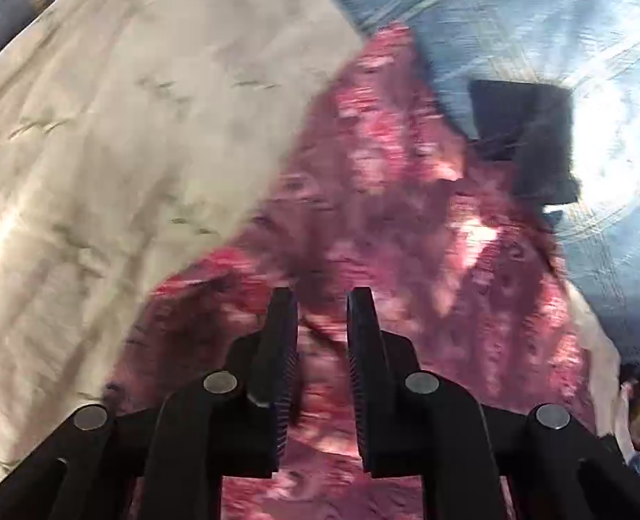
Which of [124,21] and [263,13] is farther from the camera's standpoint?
[263,13]

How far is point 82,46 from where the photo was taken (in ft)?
0.493

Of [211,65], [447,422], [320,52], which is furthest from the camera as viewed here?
[320,52]

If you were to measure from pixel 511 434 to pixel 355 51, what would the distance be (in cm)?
24.8

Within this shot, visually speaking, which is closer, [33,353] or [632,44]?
[33,353]

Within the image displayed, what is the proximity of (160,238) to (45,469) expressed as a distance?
0.121 metres

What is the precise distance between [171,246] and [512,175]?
0.889ft

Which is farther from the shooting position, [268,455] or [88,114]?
[88,114]

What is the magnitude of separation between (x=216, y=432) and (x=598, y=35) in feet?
1.039

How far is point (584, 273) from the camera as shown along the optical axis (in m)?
0.397

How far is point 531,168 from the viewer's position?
0.313m

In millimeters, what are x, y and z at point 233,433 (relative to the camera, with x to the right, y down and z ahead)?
(-15, 31, 71)

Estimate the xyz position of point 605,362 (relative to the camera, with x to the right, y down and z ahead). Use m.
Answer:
(0.386, 0.157, 0.484)

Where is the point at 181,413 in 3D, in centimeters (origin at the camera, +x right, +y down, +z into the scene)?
(-2.4, 2.8, 7.0)

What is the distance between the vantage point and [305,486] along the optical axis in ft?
0.600

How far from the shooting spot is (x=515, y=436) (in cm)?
6.8

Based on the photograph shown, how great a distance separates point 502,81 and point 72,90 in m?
0.265

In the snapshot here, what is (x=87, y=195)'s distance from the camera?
0.472ft

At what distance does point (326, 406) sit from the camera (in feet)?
0.562

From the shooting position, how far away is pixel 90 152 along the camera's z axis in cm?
14.5

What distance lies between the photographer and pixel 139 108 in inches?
6.50

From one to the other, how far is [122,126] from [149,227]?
0.044 m

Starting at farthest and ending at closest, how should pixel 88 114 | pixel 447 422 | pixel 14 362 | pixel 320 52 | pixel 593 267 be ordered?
pixel 593 267
pixel 320 52
pixel 88 114
pixel 14 362
pixel 447 422
